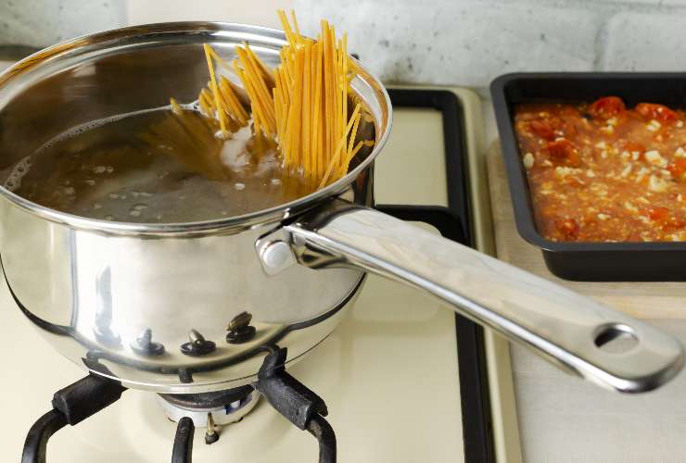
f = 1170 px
**Question:** open gripper how much for the handle hanging hole in centimetres?
**Answer:** 1.2 cm

**Question:** Looking at the picture, what's the actual width of the saucepan handle?
(1) 2.6 cm
(2) 1.2 cm
**Answer:** (1)

**Question:** I want the one farther from the camera, the handle hanging hole or the burner cap.
(1) the handle hanging hole
(2) the burner cap
**Answer:** (2)

**Question:** Regardless of distance from the camera, is the saucepan handle or the burner cap bigger?
(1) the saucepan handle
(2) the burner cap
**Answer:** (1)

**Question:** How long does the handle hanging hole measure from end to end in centimetres?
**Answer:** 1.7 cm

